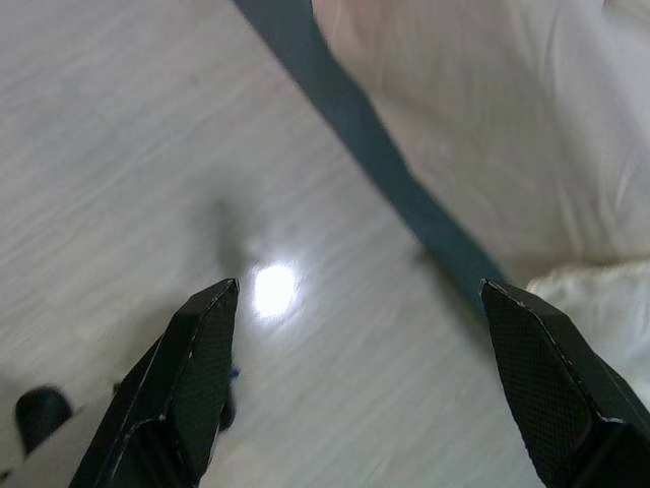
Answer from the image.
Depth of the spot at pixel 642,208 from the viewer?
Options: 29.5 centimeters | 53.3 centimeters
29.5 centimeters
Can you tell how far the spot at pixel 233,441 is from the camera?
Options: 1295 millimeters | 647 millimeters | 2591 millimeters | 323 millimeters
647 millimeters
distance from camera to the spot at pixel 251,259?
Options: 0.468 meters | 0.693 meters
0.693 meters
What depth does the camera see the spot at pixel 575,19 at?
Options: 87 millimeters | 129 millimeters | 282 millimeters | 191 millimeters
282 millimeters
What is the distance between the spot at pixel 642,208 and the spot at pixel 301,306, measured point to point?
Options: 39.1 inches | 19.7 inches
19.7 inches
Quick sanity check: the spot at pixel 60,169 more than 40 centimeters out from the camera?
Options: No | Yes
Yes
